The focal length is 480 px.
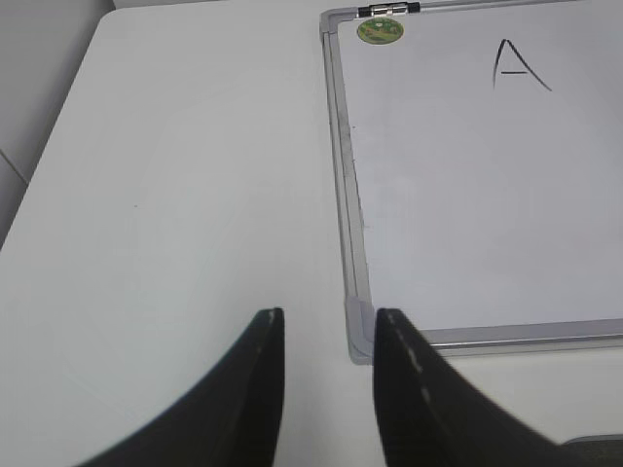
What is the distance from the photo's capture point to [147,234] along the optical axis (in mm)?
427

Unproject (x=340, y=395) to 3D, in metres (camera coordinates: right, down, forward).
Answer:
(0.020, 0.123, 0.331)

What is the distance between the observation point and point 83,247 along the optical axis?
0.423 m

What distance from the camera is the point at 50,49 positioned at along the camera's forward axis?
57.9 centimetres

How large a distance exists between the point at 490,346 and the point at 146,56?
1.665ft

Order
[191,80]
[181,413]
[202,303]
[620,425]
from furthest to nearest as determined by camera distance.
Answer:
[191,80] > [202,303] > [620,425] > [181,413]

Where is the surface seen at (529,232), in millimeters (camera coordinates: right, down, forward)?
(179, 12, 397)

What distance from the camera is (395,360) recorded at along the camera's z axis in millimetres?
94

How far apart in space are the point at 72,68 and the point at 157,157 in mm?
240

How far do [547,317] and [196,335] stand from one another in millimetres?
261

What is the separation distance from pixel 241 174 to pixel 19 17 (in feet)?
1.035

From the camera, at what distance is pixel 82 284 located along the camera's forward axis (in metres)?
0.400

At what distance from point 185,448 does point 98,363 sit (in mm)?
333

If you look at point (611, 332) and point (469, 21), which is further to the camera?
point (469, 21)

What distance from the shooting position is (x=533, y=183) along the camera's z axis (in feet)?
1.402

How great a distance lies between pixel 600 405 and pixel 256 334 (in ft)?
1.019

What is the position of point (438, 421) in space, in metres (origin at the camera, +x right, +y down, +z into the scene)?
(0.019, 0.031, 0.072)

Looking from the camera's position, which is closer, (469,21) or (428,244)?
(428,244)

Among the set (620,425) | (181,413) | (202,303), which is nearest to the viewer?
(181,413)

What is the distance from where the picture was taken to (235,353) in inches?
3.75

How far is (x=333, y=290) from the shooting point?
380 mm

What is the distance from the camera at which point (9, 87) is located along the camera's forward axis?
1.656 ft

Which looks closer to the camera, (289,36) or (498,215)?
(498,215)
